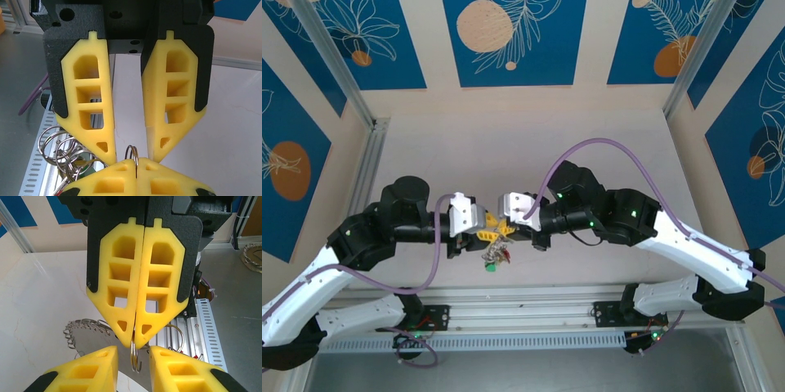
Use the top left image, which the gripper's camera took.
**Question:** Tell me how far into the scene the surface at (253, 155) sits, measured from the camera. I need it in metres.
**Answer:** Approximately 0.499 m

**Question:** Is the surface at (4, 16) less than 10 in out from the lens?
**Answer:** No

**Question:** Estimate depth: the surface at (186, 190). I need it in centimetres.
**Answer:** Approximately 6.1 cm

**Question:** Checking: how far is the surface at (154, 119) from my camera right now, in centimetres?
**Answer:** Approximately 9.1 cm

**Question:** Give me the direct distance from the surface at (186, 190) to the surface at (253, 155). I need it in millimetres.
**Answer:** Approximately 559 mm

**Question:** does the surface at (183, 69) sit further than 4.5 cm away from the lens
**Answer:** Yes

